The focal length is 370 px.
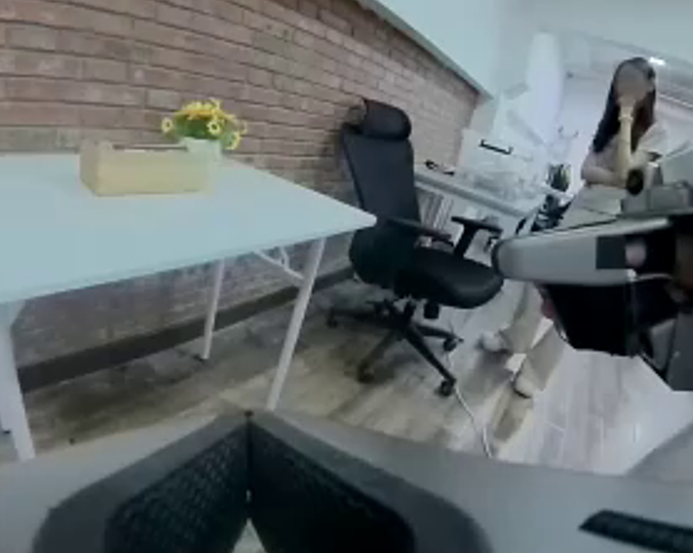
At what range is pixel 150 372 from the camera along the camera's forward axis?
1192mm

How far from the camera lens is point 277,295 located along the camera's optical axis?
1811 millimetres

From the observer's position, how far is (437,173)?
2263 mm

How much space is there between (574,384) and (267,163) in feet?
6.645

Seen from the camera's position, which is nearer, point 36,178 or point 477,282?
point 36,178

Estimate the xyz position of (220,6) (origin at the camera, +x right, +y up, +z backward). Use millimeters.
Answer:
(-329, 783, -877)

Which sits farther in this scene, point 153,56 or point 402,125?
point 402,125

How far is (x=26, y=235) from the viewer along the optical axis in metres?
0.363

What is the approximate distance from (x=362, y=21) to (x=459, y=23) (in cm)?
84.0

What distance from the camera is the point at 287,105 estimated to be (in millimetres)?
1287

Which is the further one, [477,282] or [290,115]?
[477,282]

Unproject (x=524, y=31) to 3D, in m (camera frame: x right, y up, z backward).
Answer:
(1.615, 1.998, -2.797)

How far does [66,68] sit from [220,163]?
0.494 metres

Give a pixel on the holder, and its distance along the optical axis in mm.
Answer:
[143,165], 580 mm

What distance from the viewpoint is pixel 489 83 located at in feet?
8.952

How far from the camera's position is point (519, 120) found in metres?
3.481

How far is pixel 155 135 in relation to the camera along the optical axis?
2.977 feet

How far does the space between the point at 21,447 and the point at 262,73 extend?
1223mm
